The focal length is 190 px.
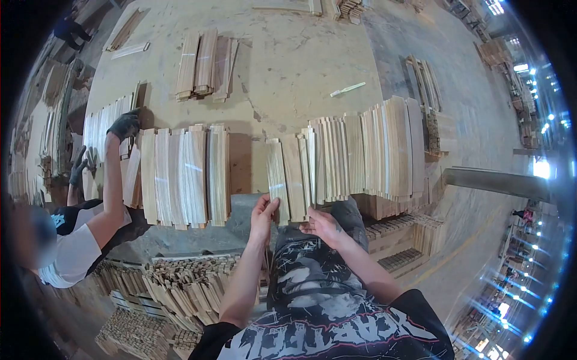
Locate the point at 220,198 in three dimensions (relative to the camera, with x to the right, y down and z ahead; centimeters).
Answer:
(-16.1, 3.6, 42.2)

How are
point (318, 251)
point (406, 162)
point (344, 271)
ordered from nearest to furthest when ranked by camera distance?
point (406, 162) < point (344, 271) < point (318, 251)

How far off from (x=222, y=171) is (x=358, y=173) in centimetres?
37.3

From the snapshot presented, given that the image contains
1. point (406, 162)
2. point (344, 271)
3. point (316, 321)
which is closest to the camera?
point (316, 321)

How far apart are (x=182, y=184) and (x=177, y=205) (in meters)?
0.051

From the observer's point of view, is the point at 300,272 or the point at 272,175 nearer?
the point at 300,272

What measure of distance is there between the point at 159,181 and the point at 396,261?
5.639 ft

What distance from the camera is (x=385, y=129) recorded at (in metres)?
0.387

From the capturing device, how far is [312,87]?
51.9 centimetres

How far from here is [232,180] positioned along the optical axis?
0.519 m

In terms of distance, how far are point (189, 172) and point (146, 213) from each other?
0.173 metres

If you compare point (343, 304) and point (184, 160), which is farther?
point (184, 160)

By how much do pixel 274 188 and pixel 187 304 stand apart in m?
1.021

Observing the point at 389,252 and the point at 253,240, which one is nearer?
the point at 253,240

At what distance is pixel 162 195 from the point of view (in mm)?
379

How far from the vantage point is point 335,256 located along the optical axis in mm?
471

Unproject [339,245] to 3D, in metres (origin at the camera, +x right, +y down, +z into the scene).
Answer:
(0.136, 0.163, 0.458)

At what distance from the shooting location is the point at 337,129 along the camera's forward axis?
19.85 inches

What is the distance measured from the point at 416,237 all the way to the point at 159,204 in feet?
5.526

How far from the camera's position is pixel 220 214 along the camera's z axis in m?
0.426

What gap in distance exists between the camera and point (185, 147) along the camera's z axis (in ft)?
1.241

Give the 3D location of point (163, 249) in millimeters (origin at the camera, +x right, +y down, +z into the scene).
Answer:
(-1094, 580, 1292)

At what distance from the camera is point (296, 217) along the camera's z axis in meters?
0.502
